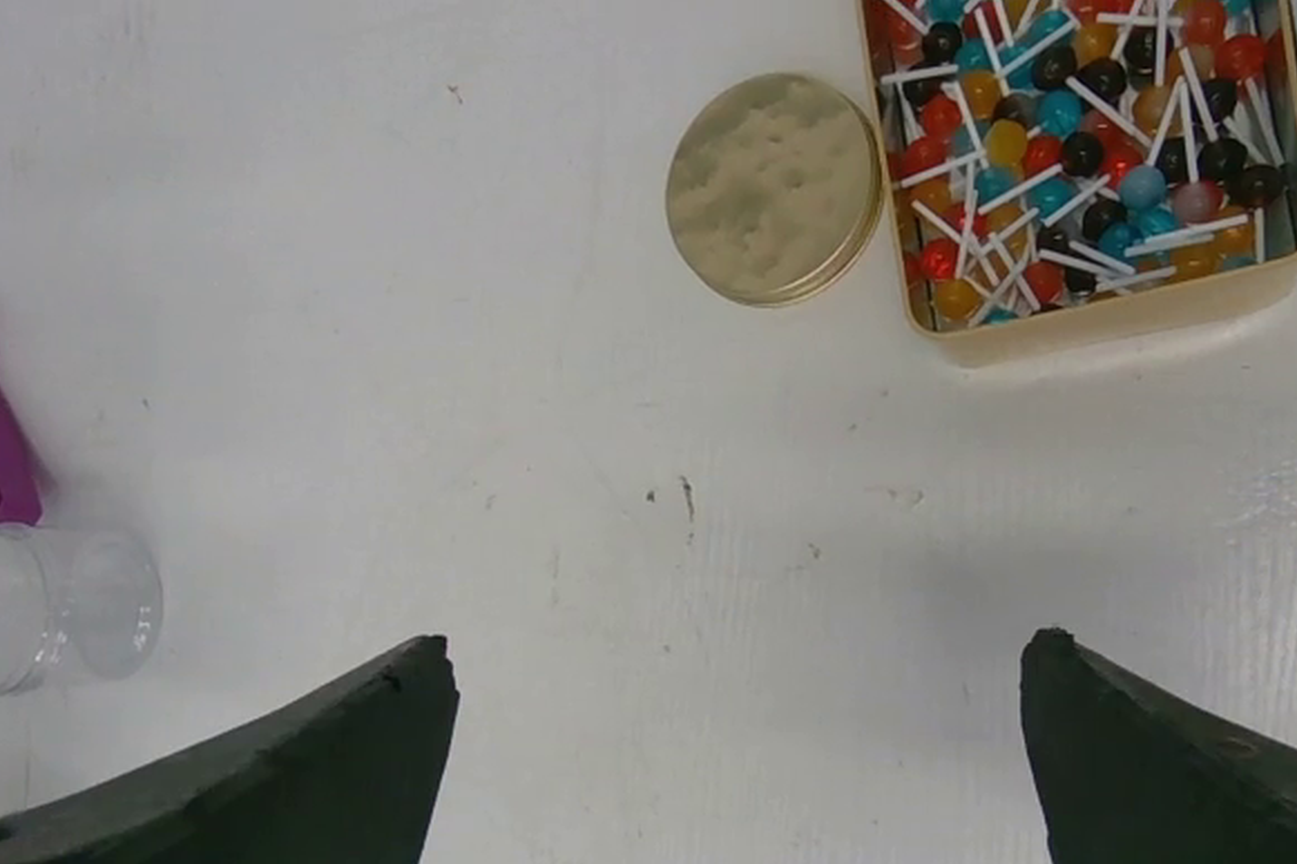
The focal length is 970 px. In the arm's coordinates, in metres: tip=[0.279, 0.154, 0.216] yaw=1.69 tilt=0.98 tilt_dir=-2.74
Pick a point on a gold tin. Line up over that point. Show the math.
Gold tin: at (1237, 293)
Going straight down, the gripper lands at: (967, 611)
Offset right in the image ~ 0.084 m
Offset up in the image ~ 0.093 m
Image right, in the arm's axes = (cos(yaw), sin(yaw)) = (cos(1.69), sin(1.69)) = (-0.119, 0.993)
Image up, in the arm's axes = (-sin(yaw), cos(yaw)) = (-0.993, -0.119)
Move = offset right * image right + offset up * image up = 0.084 * (-0.119, 0.993) + 0.093 * (-0.993, -0.119) = (-0.102, 0.072) m
Target = tip + move = (0.279, 0.154) + (-0.102, 0.072) = (0.177, 0.226) m
Length of the move = sqrt((-0.102)**2 + 0.072**2) = 0.125 m
Lined up to begin with (within 0.02 m)? 0.125 >= 0.02, so no
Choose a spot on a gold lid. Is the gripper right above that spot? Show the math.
Gold lid: at (777, 166)
Going straight down, the gripper lands at: (967, 611)
Offset right in the image ~ -0.063 m
Offset up in the image ~ 0.162 m
Image right, in the arm's axes = (cos(yaw), sin(yaw)) = (cos(1.69), sin(1.69)) = (-0.119, 0.993)
Image up, in the arm's axes = (-sin(yaw), cos(yaw)) = (-0.993, -0.119)
Move = offset right * image right + offset up * image up = -0.063 * (-0.119, 0.993) + 0.162 * (-0.993, -0.119) = (-0.153, -0.082) m
Target = tip + move = (0.279, 0.154) + (-0.153, -0.082) = (0.126, 0.072) m
Length of the move = sqrt((-0.153)**2 + (-0.082)**2) = 0.174 m
Lined up (within 0.02 m)? 0.174 >= 0.02, so no
